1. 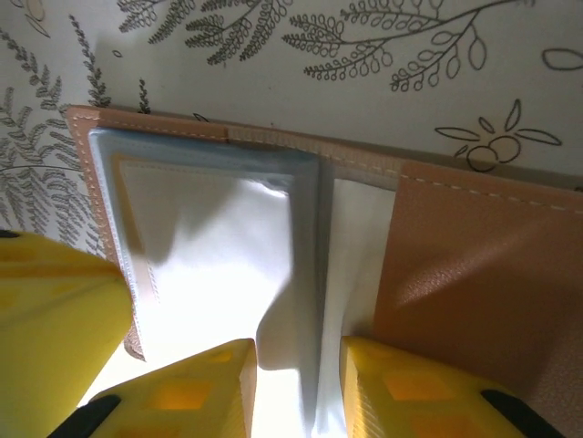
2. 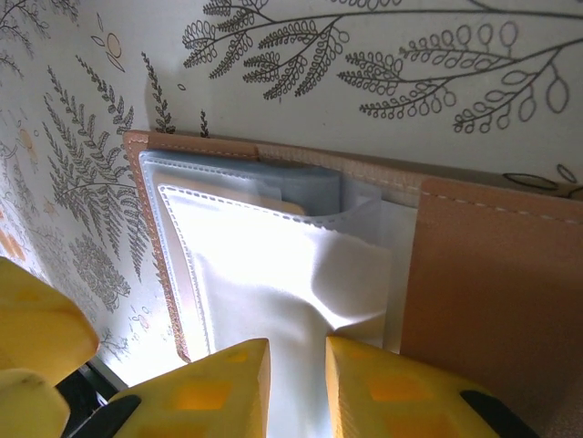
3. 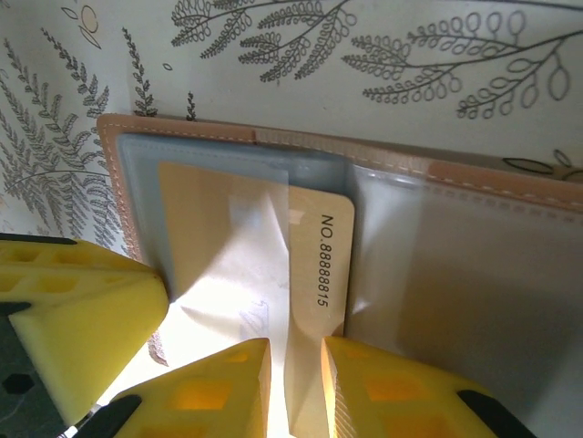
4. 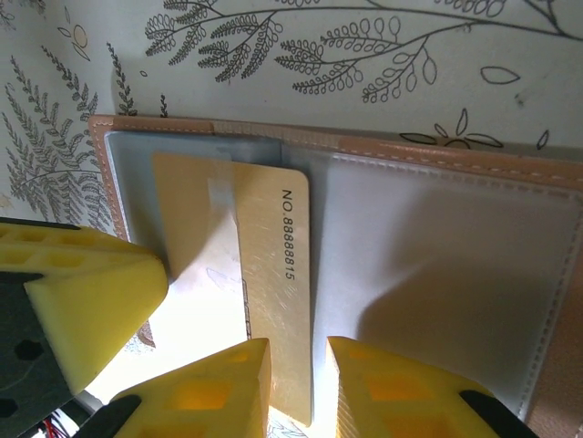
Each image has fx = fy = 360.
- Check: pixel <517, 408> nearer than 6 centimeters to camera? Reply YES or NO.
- NO
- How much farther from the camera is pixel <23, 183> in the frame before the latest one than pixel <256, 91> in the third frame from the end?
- 8.9 centimeters
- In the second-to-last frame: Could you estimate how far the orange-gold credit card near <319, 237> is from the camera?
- 8.1 centimeters
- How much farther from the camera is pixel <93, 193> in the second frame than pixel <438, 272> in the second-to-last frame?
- 10.0 centimeters
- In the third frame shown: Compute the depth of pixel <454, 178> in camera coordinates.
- 6.4 centimeters
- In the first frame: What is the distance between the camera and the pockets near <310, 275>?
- 8.7 centimeters
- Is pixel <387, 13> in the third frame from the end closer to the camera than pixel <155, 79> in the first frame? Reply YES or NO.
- YES
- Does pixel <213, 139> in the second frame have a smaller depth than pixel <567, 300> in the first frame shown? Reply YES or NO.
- NO
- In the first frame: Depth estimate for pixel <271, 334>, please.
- 9.8 centimeters
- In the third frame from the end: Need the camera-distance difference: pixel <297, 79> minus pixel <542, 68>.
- 2.6 centimeters
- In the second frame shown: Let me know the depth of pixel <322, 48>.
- 7.2 centimeters
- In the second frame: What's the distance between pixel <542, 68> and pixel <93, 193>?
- 18.0 centimeters
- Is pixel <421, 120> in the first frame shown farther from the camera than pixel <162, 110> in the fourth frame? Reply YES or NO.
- NO
